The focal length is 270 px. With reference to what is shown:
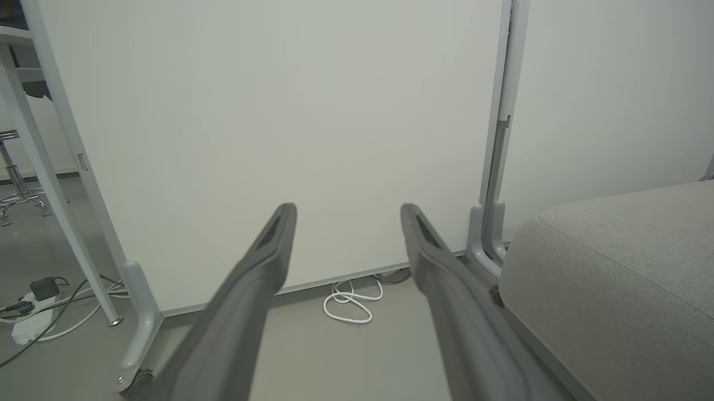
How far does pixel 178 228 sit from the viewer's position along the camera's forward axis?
636 millimetres

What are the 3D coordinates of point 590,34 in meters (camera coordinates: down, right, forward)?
(-0.435, 0.640, 0.715)

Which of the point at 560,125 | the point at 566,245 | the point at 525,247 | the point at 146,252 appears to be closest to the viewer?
the point at 566,245

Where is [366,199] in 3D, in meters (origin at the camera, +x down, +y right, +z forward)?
(0.019, 0.026, 0.733)

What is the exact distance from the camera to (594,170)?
2.971ft

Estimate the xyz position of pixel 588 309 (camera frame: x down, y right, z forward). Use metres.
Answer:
(0.188, 0.370, 0.420)

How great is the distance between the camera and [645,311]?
0.348 m

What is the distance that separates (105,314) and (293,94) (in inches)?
35.30

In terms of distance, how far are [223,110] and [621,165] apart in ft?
4.185

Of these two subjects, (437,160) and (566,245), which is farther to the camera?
(437,160)

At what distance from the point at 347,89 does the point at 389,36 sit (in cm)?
14.7

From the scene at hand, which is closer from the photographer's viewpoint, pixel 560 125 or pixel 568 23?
pixel 568 23

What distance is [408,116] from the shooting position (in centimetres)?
67.8

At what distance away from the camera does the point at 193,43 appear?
516 millimetres

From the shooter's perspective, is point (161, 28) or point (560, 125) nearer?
point (161, 28)

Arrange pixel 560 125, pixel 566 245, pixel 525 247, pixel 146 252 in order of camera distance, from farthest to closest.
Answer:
pixel 560 125
pixel 146 252
pixel 525 247
pixel 566 245

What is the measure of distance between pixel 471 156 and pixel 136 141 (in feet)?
2.658

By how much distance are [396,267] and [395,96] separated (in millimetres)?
503

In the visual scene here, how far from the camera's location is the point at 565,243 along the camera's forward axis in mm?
479

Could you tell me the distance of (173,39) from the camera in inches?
19.93

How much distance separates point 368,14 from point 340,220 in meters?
0.491

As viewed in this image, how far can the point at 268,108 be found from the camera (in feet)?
1.941

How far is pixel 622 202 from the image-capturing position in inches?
21.09
